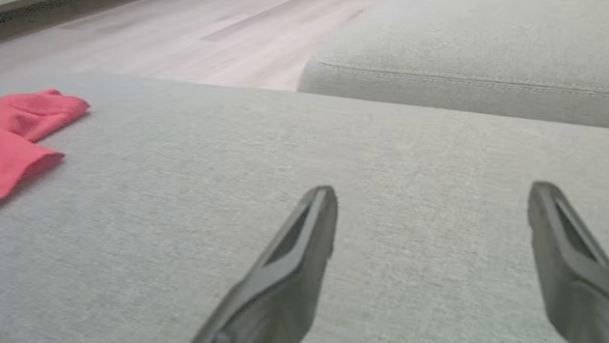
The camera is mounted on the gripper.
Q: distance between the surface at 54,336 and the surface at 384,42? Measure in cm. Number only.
45.5
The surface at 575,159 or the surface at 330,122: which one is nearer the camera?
surface at 575,159
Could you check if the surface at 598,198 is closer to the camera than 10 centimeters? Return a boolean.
false
